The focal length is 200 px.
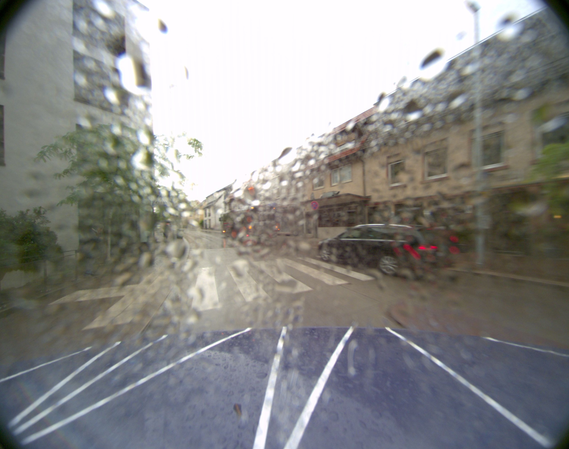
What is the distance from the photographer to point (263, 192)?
85.8ft

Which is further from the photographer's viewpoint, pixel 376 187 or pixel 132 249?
pixel 376 187

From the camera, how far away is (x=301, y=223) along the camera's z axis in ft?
65.4

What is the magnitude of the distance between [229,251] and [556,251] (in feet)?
46.9

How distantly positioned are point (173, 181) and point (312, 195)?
1148 centimetres

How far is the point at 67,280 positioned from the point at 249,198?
79.9 feet

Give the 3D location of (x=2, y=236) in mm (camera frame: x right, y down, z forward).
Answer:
(-7659, 273, 5406)

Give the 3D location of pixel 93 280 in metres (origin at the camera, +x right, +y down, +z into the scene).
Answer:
(-5.88, 1.67, 6.13)

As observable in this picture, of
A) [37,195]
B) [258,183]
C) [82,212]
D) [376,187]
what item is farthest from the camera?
[258,183]

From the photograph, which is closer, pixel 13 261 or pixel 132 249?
pixel 13 261

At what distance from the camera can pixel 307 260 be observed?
876 cm

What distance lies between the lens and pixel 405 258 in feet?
16.9

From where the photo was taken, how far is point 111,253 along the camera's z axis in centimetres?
856

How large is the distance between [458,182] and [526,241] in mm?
3456

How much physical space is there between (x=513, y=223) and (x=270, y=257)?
15197mm

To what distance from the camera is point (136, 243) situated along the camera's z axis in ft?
36.6

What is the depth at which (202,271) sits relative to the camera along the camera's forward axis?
7431 millimetres

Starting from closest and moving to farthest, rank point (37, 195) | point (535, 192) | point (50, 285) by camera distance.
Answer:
point (50, 285) < point (535, 192) < point (37, 195)

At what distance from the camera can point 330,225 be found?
16.1 metres

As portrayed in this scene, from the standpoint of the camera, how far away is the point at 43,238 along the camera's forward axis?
5.95m

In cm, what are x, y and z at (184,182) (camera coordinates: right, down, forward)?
(-448, -197, 887)

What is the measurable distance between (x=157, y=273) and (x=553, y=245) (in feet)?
46.5

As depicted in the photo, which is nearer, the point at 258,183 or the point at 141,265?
the point at 141,265
